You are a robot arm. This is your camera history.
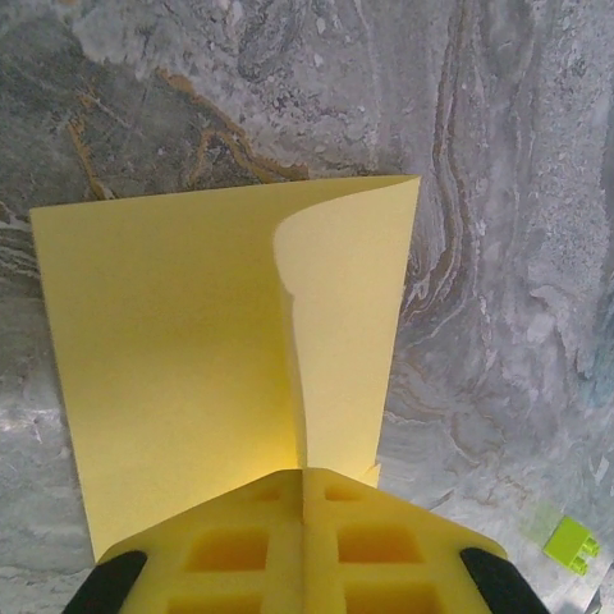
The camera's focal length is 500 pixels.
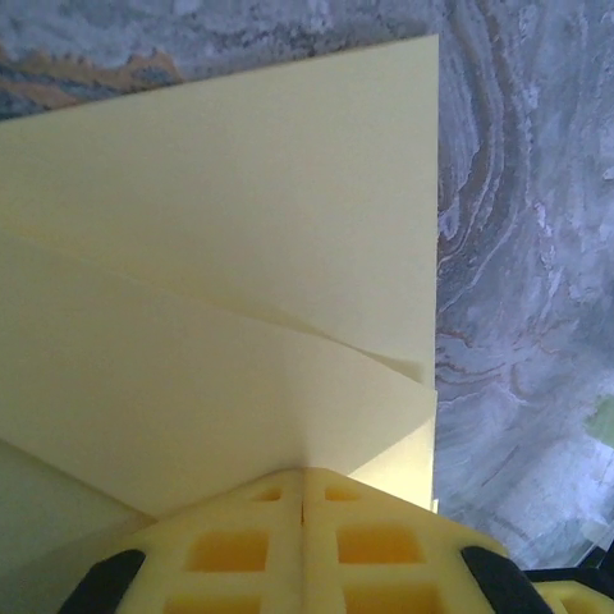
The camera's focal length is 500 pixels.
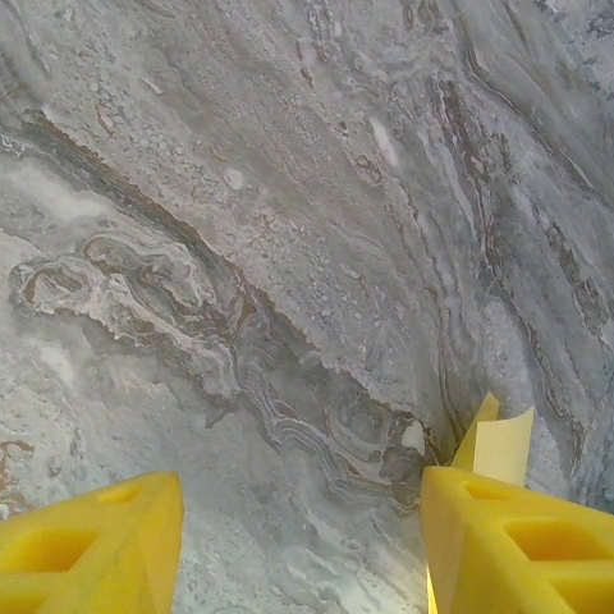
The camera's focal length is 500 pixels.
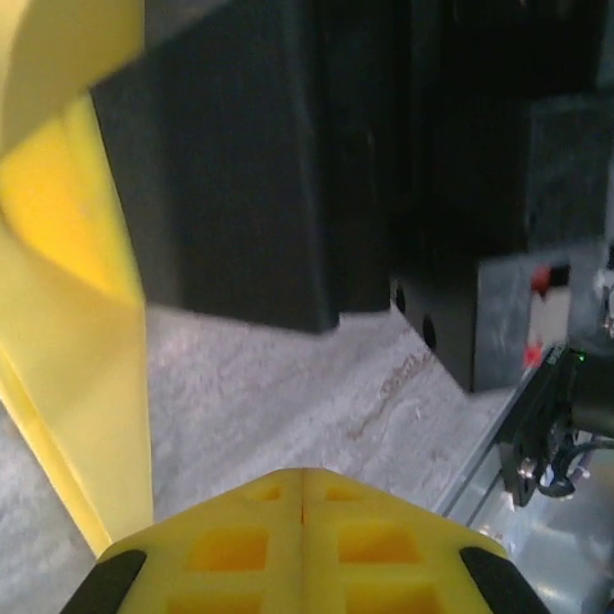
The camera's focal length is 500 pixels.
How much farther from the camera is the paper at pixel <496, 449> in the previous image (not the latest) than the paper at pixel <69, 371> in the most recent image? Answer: 176 millimeters
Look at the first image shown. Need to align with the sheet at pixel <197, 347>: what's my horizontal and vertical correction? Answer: left 23 millimeters, up 14 millimeters
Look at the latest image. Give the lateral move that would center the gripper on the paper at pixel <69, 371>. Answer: left 55 millimeters
